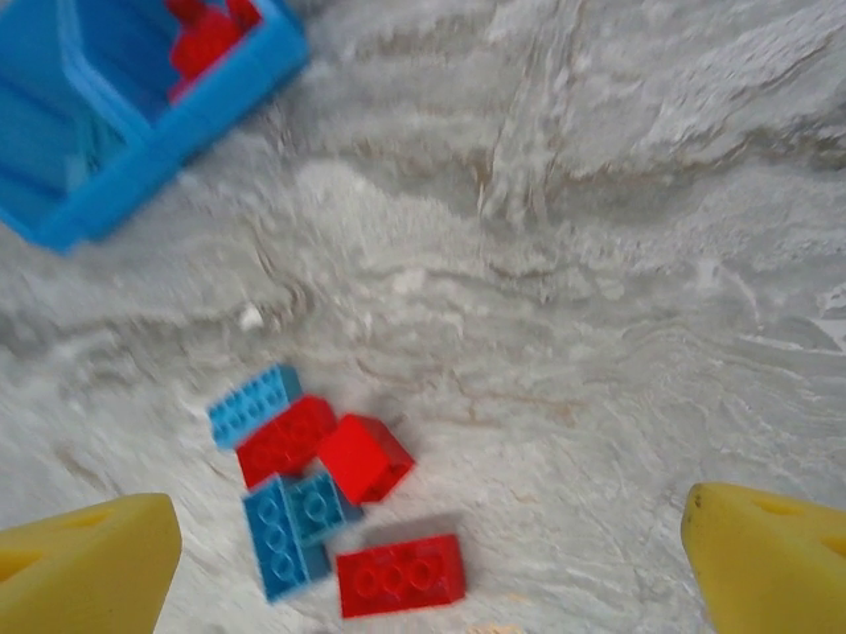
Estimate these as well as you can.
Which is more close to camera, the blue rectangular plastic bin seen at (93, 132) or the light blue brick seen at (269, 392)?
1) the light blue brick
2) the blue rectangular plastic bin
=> 1
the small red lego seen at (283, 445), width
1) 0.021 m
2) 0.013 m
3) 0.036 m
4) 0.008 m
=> 3
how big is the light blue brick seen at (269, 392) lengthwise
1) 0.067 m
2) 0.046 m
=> 1
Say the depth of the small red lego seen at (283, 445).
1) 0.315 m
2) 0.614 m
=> 1
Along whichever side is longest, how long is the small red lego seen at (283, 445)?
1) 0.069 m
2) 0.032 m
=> 1
